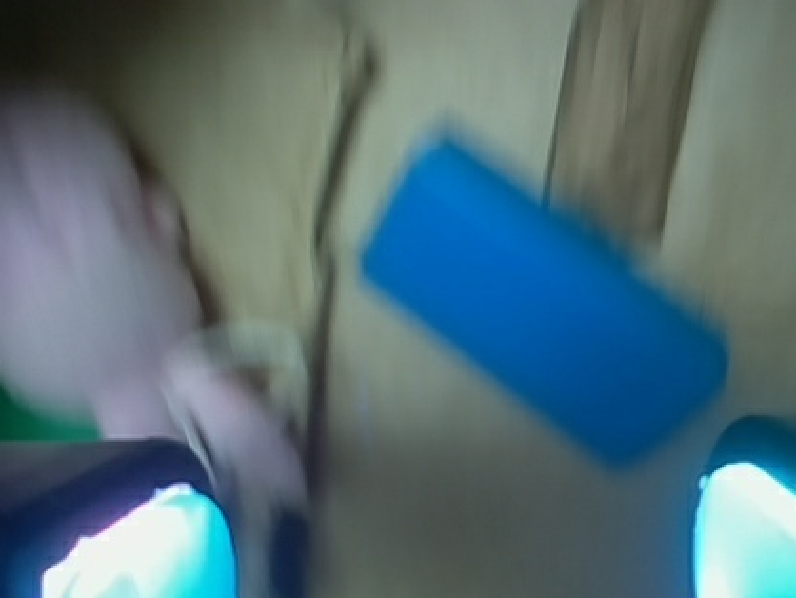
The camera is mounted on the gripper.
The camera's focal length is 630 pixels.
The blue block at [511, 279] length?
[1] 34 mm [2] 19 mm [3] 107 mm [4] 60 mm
[4]
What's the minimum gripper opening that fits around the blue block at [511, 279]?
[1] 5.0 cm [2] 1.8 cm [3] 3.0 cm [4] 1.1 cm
[3]
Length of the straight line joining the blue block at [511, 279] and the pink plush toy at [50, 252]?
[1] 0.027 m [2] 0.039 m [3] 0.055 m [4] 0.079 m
[4]
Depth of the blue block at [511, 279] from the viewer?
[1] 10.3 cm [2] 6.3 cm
[1]
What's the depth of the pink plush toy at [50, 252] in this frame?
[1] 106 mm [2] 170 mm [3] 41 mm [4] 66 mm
[1]
